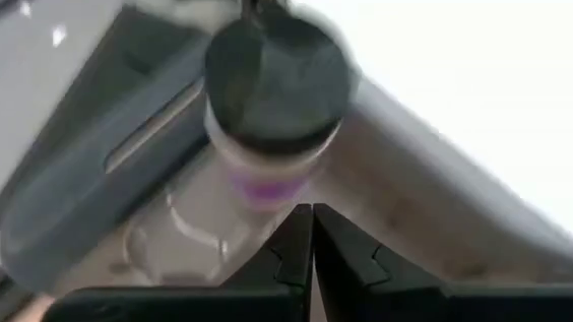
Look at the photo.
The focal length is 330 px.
Operator: If you measured straight from point x=245, y=43 to the small jar at x=273, y=108 with a ruler, what would you get (metres)? Reply in plain English.
Robot: Looks like 0.020 meters.
Operator: Does point x=294, y=33 lie farther from the camera than point x=271, y=300?
Robot: Yes
Operator: Guess how far the small jar at x=273, y=108 is from the lens. Report lengths in metres. Reply in plain English.
Robot: The small jar at x=273, y=108 sits about 0.080 meters away.
Operator: Is it the case that point x=151, y=300 lies farther from the camera than point x=245, y=43?
Robot: No
Operator: I want to know how far point x=306, y=35 is from the camera. Report lengths in metres. Reply in plain English.
Robot: Maybe 0.087 meters.
